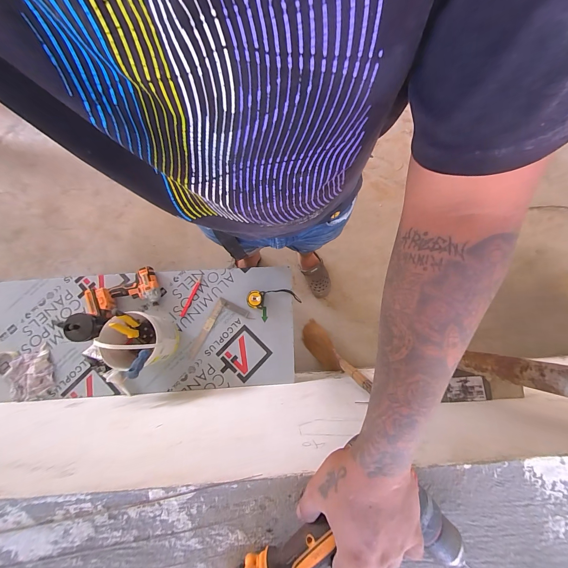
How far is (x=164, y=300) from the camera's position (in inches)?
41.11

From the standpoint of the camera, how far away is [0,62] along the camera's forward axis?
0.171 metres

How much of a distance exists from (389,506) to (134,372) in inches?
28.23

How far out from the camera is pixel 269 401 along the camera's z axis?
76.8cm

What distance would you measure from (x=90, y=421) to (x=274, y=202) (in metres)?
0.836

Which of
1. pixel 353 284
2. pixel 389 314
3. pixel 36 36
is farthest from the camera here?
pixel 353 284

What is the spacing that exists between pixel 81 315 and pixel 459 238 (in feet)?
3.179

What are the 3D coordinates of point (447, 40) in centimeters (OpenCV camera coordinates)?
(9.5, -14.2, 16.3)

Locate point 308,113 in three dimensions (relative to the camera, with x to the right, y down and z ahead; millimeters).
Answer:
(19, -131, 215)

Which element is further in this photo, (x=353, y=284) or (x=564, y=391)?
(x=353, y=284)

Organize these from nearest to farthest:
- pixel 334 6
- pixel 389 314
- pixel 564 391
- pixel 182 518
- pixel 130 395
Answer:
pixel 334 6, pixel 389 314, pixel 182 518, pixel 564 391, pixel 130 395

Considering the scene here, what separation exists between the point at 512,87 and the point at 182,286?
1.032 metres

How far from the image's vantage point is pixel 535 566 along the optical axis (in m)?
0.342

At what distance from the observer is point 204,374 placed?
1.016 meters

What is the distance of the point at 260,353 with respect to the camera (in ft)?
3.393

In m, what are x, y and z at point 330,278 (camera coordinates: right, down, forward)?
(0.240, -0.028, 1.426)

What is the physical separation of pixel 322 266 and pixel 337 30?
1.217 meters

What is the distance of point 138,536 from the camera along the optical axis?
0.339 m

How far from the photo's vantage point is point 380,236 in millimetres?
1499

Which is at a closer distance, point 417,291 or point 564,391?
point 417,291

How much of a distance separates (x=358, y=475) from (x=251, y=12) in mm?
362

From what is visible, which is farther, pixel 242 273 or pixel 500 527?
pixel 242 273

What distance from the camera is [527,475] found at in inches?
14.24
